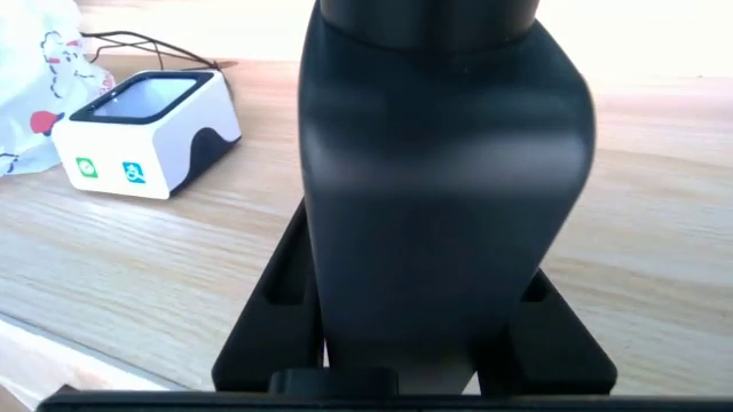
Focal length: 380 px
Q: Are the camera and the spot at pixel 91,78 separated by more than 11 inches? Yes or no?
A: Yes.
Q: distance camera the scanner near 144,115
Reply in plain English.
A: The depth is 10.4 inches.
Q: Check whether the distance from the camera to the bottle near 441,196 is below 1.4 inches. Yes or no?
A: No.
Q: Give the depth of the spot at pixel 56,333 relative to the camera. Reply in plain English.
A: Roughly 7.3 inches.
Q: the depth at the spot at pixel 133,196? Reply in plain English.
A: Depth: 11.2 inches.
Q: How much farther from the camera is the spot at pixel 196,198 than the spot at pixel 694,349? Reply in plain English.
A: It's 4.6 inches farther away.
